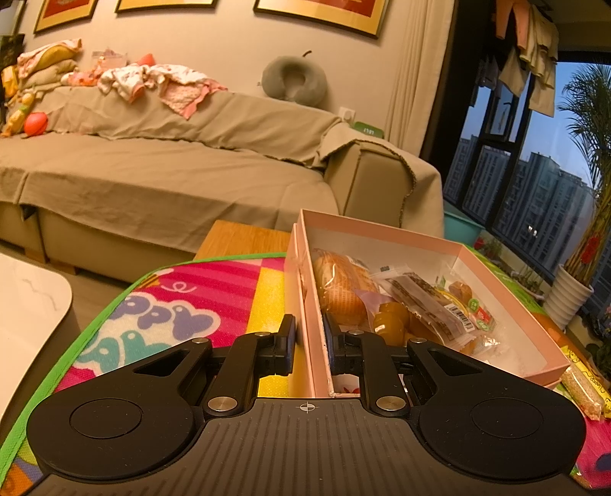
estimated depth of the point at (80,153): 78.9 centimetres
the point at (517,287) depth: 41.1 centimetres
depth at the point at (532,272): 186.1 centimetres
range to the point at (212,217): 73.9 centimetres
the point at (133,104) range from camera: 108.9 centimetres
